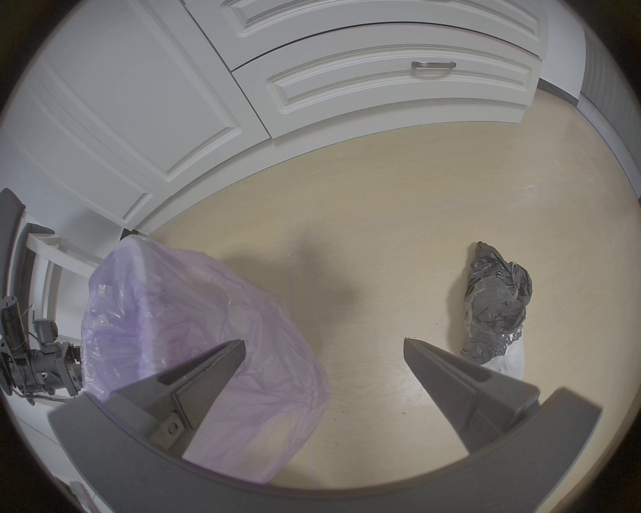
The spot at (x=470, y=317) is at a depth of 17 centimeters.
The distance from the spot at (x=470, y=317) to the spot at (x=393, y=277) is 12 centimeters.
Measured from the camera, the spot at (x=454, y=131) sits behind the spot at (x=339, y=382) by 9 centimeters.
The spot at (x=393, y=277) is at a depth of 26 centimeters.
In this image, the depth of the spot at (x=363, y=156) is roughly 37 centimeters.
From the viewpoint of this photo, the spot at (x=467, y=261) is 22 centimeters away.
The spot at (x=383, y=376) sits 21 centimeters from the camera.
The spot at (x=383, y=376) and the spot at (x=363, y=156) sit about 44 centimeters from each other.
